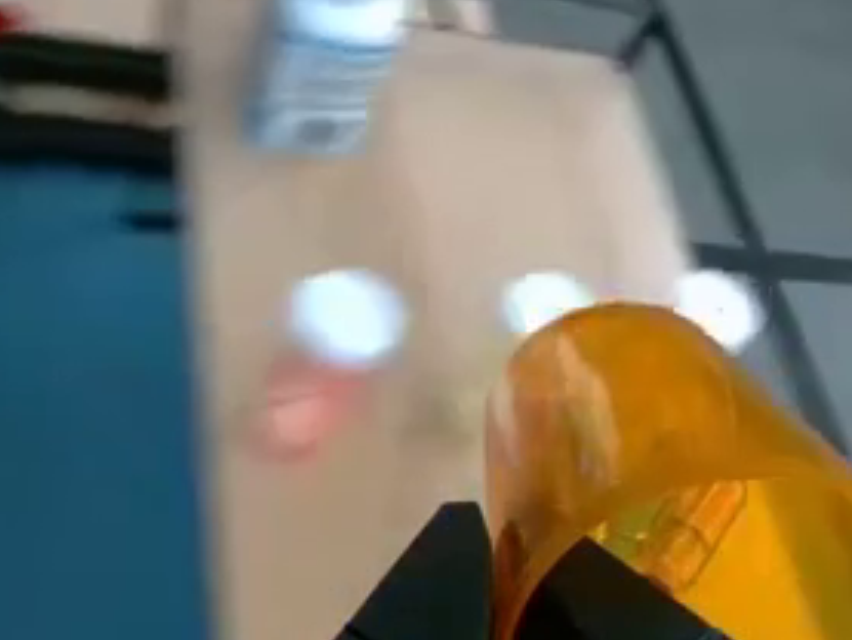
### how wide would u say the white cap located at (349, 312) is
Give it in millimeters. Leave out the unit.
29

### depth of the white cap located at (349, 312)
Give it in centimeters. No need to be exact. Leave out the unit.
25

